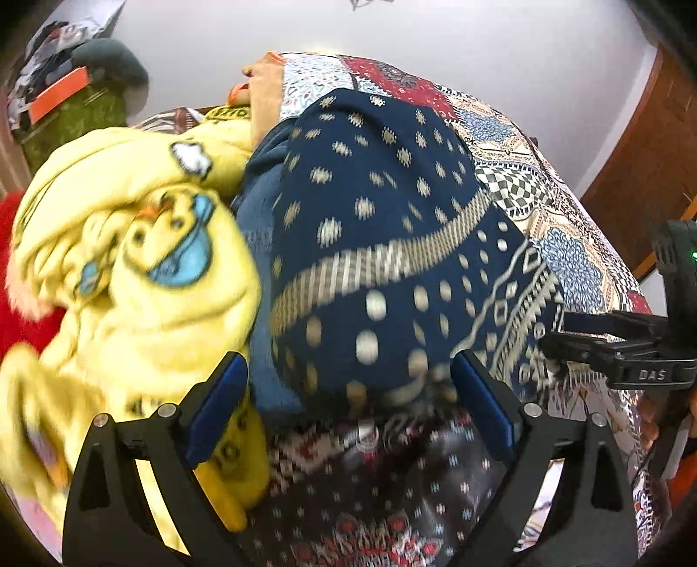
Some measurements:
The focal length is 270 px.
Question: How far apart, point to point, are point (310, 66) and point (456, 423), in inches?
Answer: 17.7in.

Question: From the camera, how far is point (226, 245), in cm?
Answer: 16.2cm.

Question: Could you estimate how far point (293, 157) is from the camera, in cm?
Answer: 14.0cm.

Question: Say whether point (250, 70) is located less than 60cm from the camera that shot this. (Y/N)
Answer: Y.

